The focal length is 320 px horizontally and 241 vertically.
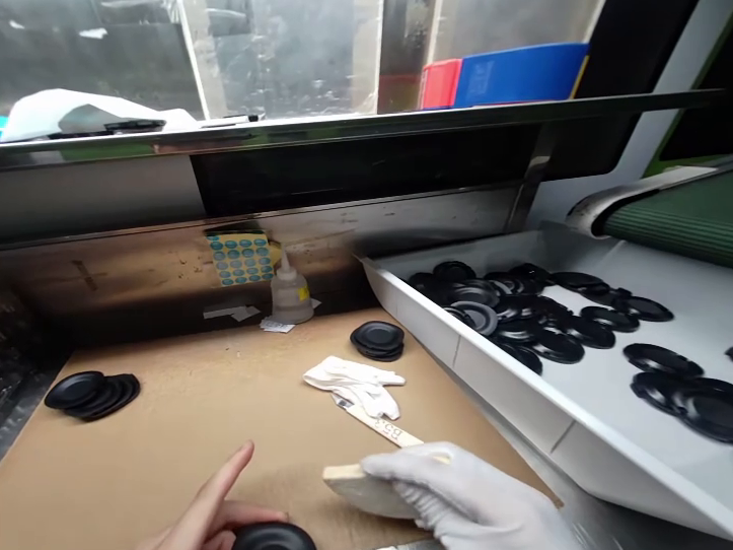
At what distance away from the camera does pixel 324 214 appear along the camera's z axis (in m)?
0.483

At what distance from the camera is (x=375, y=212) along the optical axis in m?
0.521

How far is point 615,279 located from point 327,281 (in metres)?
0.469

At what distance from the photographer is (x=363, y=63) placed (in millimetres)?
367

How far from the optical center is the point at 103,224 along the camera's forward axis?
0.363 metres

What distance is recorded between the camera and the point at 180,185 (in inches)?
15.59

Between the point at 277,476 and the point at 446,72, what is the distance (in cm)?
56.1

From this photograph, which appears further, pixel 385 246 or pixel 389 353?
pixel 385 246

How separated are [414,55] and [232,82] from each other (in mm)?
230

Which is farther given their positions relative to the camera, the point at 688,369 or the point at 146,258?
the point at 688,369

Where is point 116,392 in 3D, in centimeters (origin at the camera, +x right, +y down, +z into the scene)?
(-30.0, 19.2, 34.2)

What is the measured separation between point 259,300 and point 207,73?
1.456ft

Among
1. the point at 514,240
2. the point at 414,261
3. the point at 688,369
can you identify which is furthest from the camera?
the point at 514,240

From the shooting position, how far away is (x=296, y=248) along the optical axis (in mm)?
507

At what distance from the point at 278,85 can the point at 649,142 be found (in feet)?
2.419

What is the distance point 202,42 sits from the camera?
0.280 m

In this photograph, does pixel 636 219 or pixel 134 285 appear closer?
pixel 134 285

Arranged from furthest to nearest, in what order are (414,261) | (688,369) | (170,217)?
(414,261), (688,369), (170,217)

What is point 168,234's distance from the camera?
1.326 ft

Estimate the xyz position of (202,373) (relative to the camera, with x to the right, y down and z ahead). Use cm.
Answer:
(-21.7, 17.6, 40.1)

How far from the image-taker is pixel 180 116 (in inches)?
10.31

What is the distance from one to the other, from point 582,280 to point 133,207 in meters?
0.747

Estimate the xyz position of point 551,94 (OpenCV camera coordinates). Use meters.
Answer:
(0.177, -0.237, 0.352)
